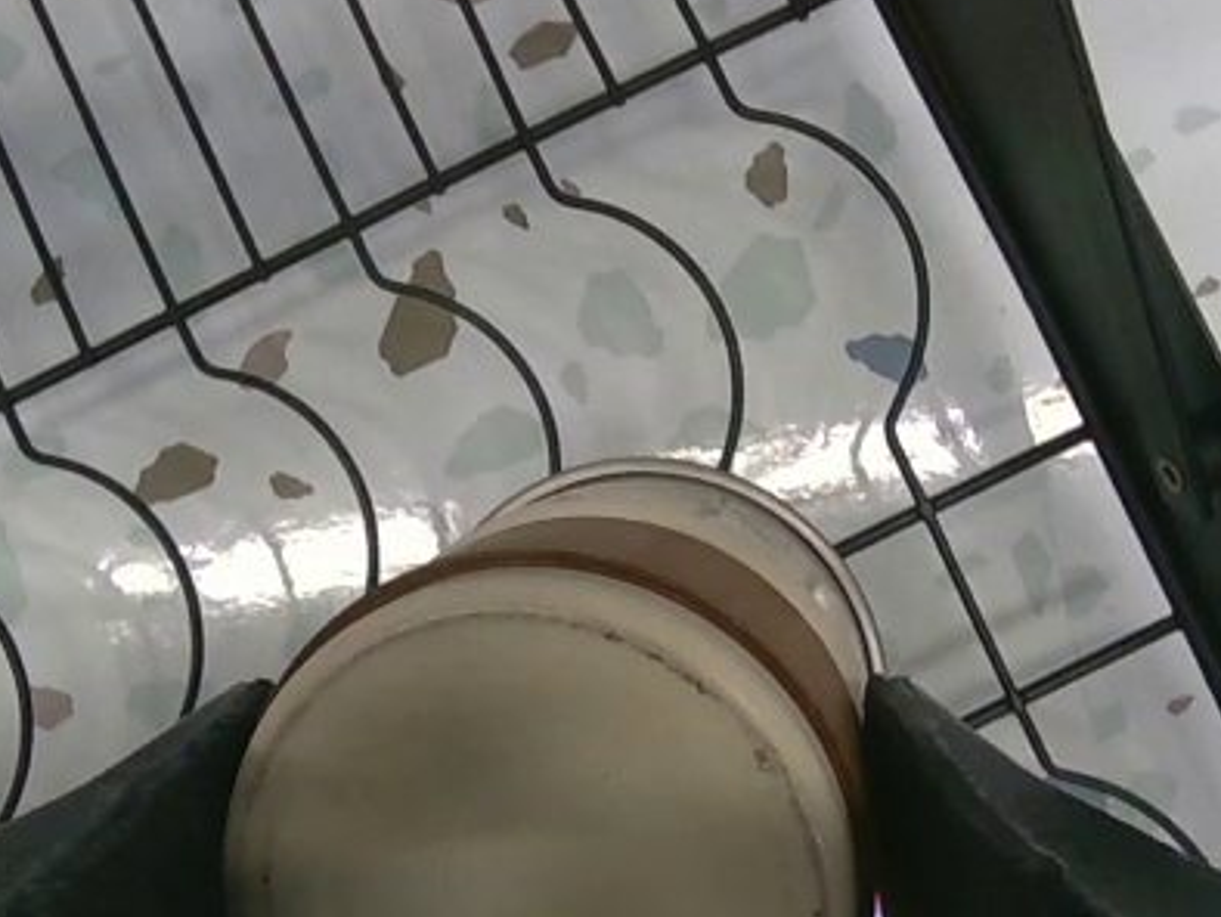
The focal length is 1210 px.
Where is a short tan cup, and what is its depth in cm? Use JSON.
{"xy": [534, 884], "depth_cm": 12.0}
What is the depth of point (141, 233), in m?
0.242
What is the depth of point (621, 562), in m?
0.134
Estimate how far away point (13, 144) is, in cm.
24.5
